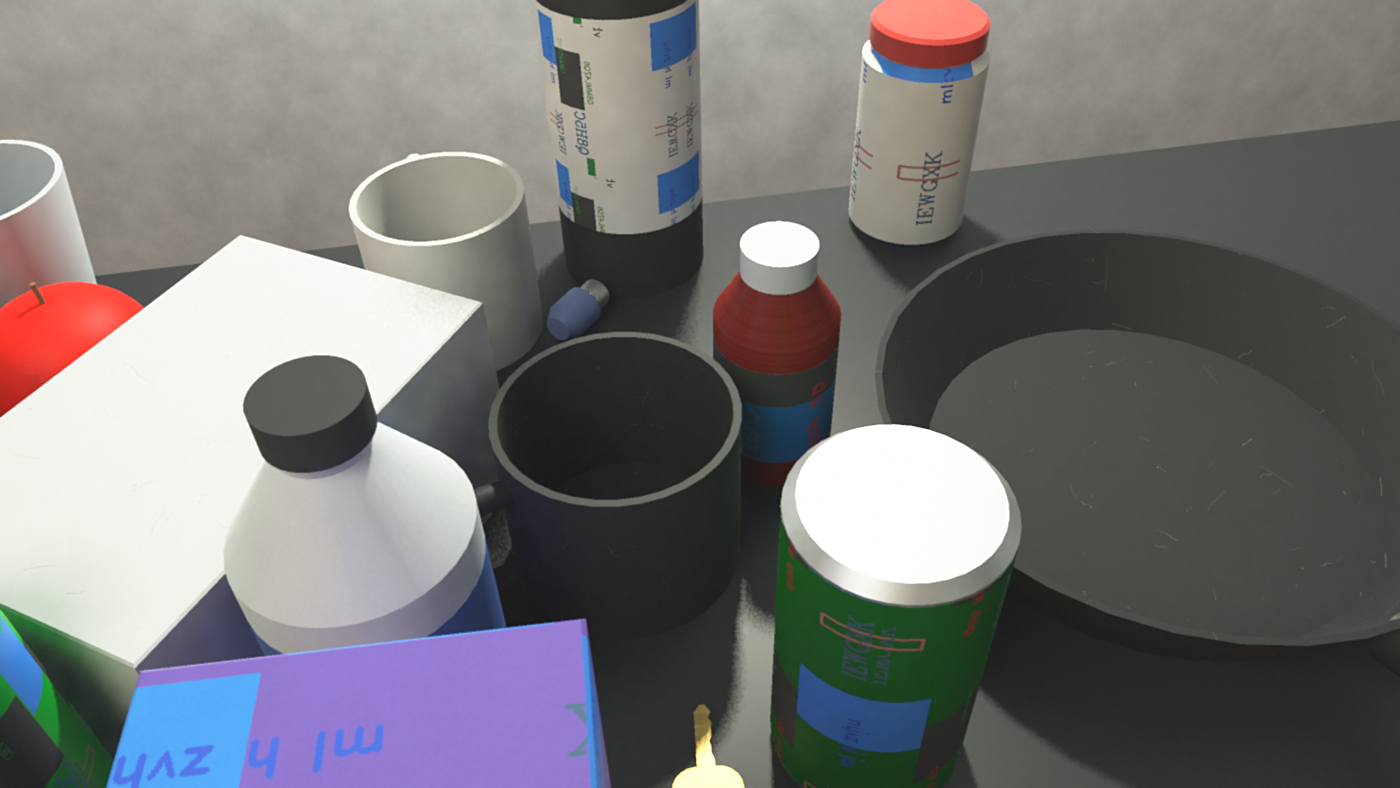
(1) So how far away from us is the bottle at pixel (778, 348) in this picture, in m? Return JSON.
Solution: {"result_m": 0.416}
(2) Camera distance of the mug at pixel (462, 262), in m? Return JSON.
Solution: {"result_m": 0.480}
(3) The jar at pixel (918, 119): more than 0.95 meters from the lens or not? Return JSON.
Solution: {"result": false}
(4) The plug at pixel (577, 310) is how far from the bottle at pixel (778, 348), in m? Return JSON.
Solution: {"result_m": 0.148}
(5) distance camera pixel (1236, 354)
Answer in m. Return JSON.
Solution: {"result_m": 0.516}
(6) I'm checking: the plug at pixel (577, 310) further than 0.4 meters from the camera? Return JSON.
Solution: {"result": true}
